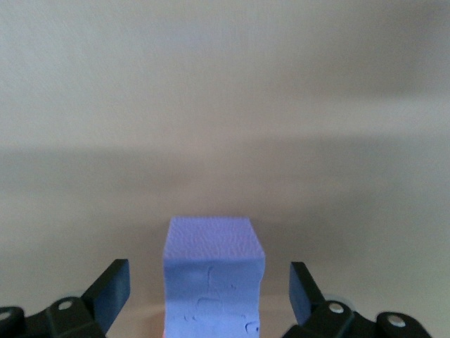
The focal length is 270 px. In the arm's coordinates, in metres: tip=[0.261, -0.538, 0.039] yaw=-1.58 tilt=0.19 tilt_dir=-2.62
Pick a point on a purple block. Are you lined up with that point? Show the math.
Purple block: at (214, 257)
Where the gripper would land: (210, 275)
Offset right in the image ≈ 0.003 m
Offset up in the image ≈ 0.021 m
Image right, in the arm's axes = (cos(yaw), sin(yaw)) = (cos(-1.58), sin(-1.58)) = (-0.009, -1.000)
Image up, in the arm's axes = (-sin(yaw), cos(yaw)) = (1.000, -0.009)
Move = offset right × image right + offset up × image up = 0.003 × (-0.009, -1.000) + 0.021 × (1.000, -0.009) = (0.021, -0.003) m
Target = tip + move = (0.261, -0.538) + (0.021, -0.003) = (0.282, -0.541) m
Distance to move = √(0.021² + (-0.003)²) = 0.021 m
Lined up (within 0.02 m)? 0.021 ≥ 0.02, so no
